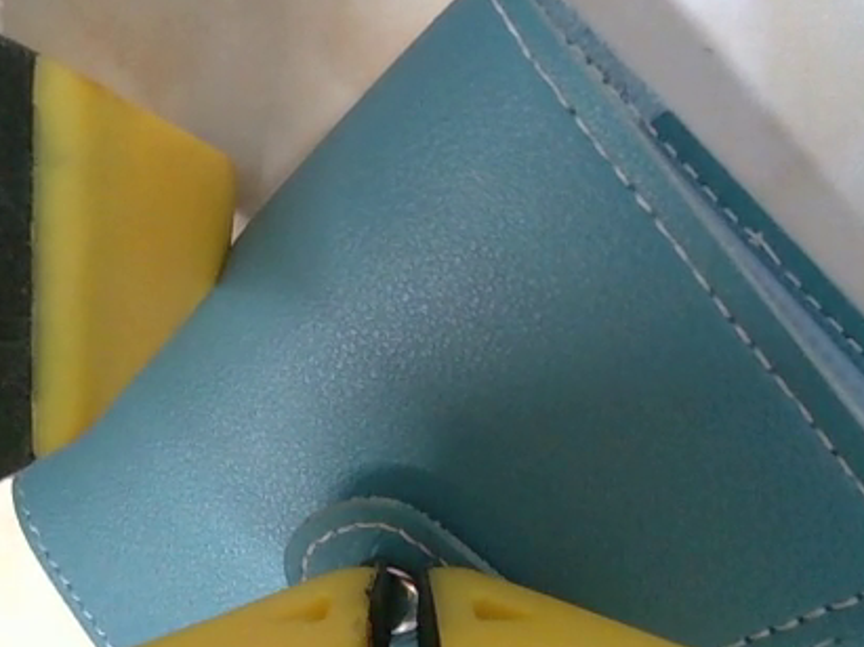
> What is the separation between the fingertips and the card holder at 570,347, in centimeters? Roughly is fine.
~4 centimeters
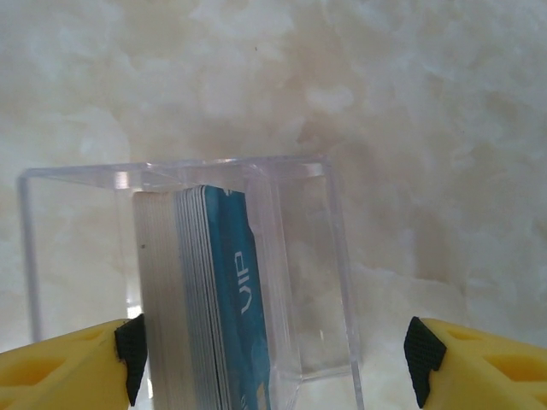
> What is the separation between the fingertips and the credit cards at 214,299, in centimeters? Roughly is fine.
~2 centimeters
